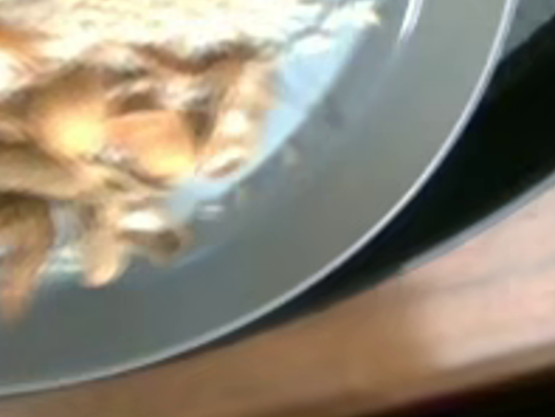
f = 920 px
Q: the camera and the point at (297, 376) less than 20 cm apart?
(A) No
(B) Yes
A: A
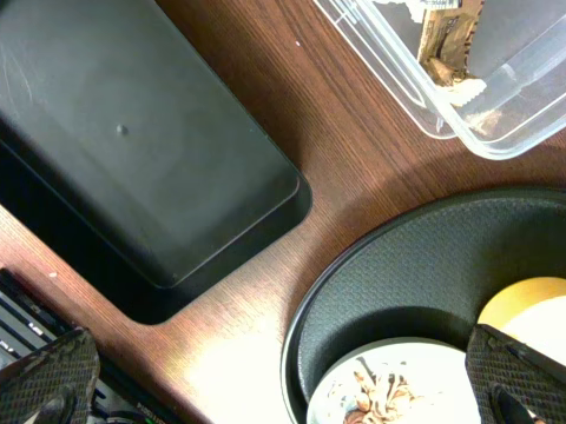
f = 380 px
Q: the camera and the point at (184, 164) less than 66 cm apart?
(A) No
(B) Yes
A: B
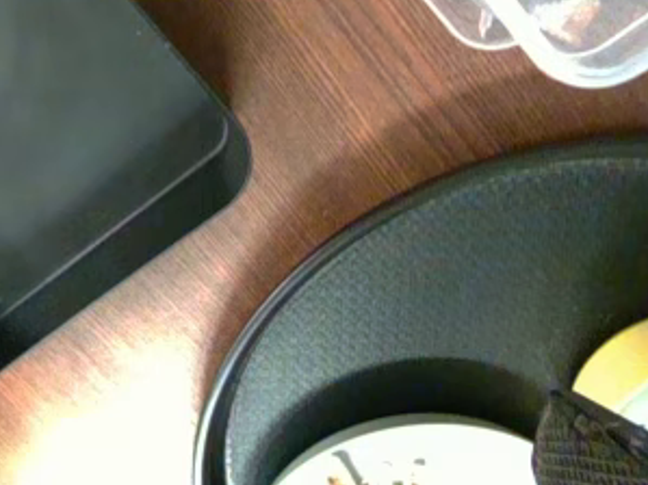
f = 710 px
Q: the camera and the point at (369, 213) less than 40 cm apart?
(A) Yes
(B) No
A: A
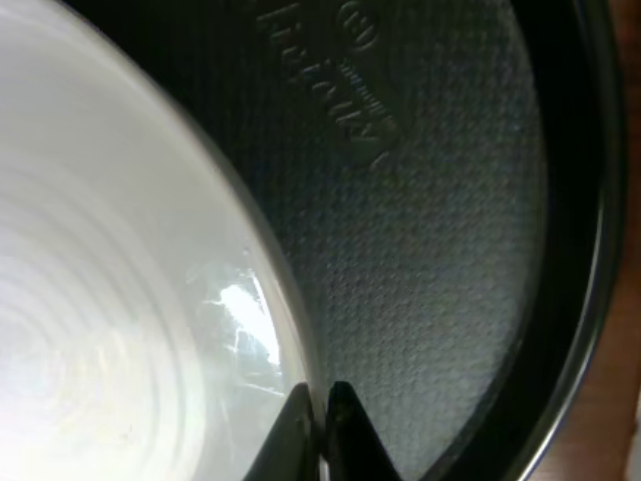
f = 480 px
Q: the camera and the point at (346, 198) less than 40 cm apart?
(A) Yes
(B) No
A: A
